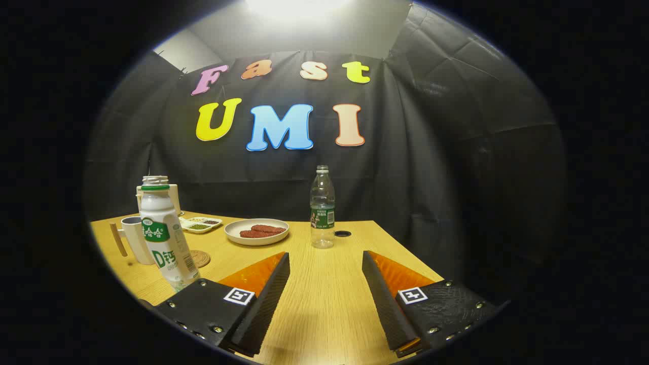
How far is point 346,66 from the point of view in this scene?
2.766 feet

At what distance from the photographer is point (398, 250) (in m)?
0.35

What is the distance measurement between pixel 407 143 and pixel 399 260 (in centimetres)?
71.7

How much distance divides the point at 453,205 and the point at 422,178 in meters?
0.21

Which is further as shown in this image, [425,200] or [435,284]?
[425,200]

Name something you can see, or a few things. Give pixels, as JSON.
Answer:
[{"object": "white bottle", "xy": [165, 235]}, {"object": "clear bottle", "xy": [322, 208]}]

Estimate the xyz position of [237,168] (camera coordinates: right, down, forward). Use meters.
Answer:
(-0.505, -0.131, 0.814)

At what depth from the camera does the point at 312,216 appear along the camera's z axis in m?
0.40

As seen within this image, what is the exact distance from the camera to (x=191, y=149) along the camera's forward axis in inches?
30.86

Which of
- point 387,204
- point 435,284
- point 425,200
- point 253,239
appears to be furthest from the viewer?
point 387,204

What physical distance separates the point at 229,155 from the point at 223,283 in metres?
0.93

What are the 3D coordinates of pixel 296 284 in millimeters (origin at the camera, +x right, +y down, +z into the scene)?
(-53, 178, 224)

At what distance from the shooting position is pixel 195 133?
782 mm

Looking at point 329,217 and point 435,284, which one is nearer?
point 435,284

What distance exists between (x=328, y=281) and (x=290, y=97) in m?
1.01

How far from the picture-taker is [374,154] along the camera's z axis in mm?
869

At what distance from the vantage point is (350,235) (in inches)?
19.10

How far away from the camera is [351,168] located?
862mm
